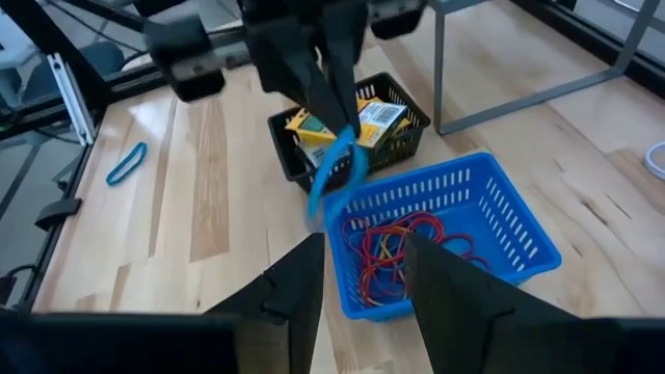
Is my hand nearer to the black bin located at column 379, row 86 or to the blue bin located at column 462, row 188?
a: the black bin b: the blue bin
b
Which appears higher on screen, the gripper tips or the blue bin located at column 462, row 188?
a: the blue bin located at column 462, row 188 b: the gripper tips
a
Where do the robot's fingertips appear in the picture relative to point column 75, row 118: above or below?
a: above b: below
b
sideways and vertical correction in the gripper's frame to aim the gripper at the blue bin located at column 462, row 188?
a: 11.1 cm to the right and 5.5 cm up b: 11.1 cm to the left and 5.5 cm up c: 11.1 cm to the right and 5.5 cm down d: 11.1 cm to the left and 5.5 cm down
c
